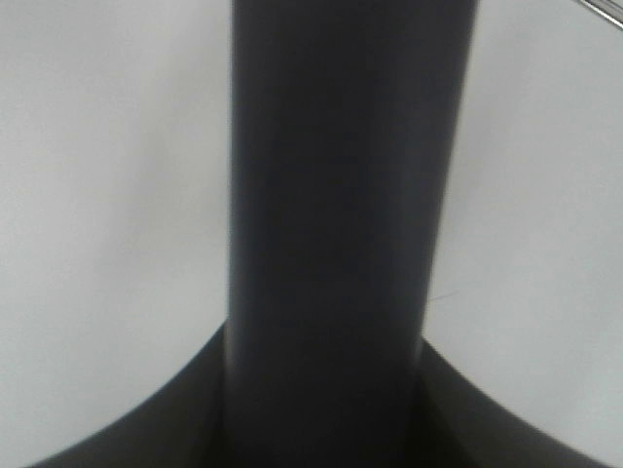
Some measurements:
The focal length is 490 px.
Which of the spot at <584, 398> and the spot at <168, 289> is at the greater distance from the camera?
The spot at <584, 398>
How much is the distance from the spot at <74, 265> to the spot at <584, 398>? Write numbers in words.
Thirty-three centimetres
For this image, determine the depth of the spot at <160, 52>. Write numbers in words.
Twenty-one centimetres
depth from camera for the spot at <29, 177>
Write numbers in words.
Twenty centimetres
